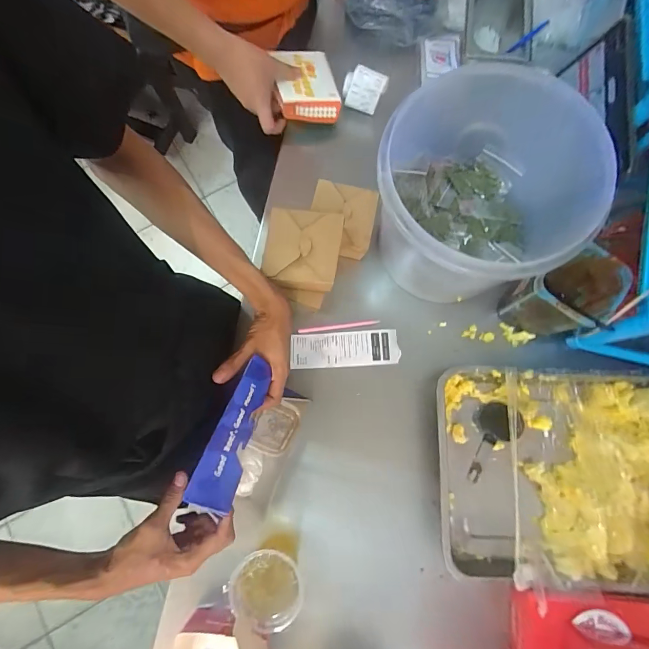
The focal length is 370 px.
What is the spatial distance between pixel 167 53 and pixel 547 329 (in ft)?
2.624

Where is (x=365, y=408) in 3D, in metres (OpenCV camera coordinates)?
(0.065, 0.134, 0.589)

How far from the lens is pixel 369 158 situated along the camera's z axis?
2.504 ft

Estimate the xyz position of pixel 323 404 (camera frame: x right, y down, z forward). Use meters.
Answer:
(-0.001, 0.129, 0.595)

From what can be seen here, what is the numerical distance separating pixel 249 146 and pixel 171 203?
0.587m

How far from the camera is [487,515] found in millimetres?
550

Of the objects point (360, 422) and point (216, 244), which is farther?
point (360, 422)

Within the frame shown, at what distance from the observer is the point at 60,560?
0.381 metres

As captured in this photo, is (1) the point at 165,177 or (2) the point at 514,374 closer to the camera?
(1) the point at 165,177

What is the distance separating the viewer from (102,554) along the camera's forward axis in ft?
1.294

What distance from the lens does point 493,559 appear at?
1.743ft

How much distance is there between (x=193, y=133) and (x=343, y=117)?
3.712 ft

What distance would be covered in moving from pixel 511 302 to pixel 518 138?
0.779 ft

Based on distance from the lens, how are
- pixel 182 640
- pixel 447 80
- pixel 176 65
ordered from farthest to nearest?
pixel 176 65 → pixel 182 640 → pixel 447 80

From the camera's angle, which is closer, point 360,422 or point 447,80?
point 447,80

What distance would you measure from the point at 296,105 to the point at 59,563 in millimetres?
698

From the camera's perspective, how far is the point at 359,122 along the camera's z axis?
0.692m

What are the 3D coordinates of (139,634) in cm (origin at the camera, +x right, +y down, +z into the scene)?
(-63.0, 105.4, 125.6)

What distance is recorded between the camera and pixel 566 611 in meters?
0.473

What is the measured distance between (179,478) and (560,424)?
54.4 centimetres

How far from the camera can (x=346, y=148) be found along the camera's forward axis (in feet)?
2.474

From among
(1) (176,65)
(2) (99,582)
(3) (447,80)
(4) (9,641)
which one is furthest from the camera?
(4) (9,641)

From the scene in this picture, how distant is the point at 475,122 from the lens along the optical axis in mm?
526
